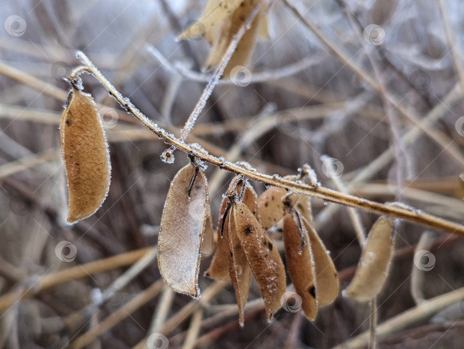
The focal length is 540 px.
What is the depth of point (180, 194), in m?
0.10
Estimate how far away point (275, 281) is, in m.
0.10
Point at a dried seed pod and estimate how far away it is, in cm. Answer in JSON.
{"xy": [83, 155], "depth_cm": 10.3}
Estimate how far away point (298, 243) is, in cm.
10.9
